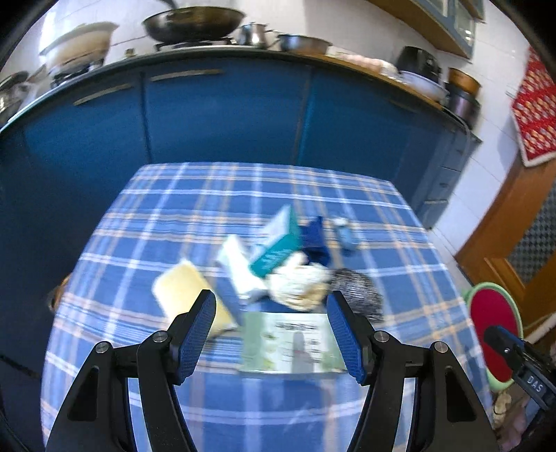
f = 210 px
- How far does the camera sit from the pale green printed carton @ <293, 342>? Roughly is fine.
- 16cm.
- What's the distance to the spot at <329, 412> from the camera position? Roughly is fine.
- 14cm.
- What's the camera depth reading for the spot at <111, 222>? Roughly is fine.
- 27cm.
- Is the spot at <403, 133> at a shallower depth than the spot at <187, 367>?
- No.
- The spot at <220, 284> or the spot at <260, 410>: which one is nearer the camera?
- The spot at <260, 410>.
